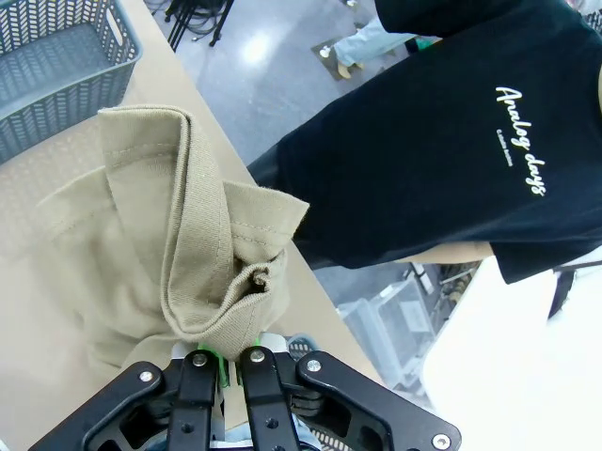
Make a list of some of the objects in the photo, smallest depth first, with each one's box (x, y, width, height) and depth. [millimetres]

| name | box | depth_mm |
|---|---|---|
| black t-shirt | [277, 0, 325, 283] | 359 |
| gray plastic basket | [0, 0, 141, 163] | 421 |
| clear plastic bin | [339, 279, 96, 110] | 1817 |

